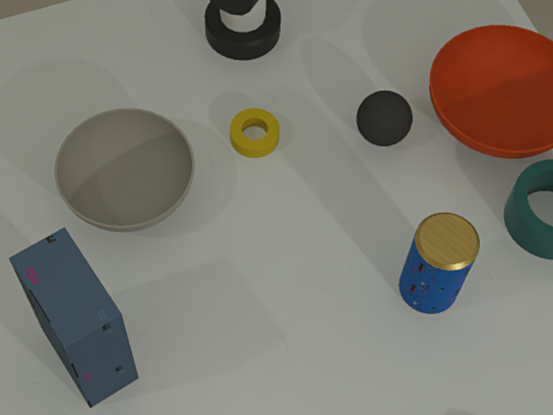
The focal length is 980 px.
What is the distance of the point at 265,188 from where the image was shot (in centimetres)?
115.9

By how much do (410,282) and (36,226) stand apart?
43.3cm

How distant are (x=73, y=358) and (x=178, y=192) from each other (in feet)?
0.95

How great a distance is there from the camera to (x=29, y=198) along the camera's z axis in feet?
3.74

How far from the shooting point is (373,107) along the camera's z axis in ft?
3.76

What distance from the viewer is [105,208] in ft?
3.72

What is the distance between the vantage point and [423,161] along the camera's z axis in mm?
1185

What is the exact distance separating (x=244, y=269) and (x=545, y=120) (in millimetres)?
417

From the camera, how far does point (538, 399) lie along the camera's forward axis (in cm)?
104.5

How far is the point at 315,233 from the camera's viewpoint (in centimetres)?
113.2

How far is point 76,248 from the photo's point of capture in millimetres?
913

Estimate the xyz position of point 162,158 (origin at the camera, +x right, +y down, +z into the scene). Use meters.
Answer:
(-0.136, -0.059, 1.159)

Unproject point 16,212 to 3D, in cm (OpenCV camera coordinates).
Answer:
(-30.4, 0.5, 113.2)

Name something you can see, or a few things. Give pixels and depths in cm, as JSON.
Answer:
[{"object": "bowl", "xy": [507, 91], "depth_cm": 123.5}, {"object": "ball", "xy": [384, 118], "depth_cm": 114.0}, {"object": "box", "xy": [76, 315], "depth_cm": 88.0}]

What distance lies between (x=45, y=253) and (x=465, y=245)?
1.366 ft
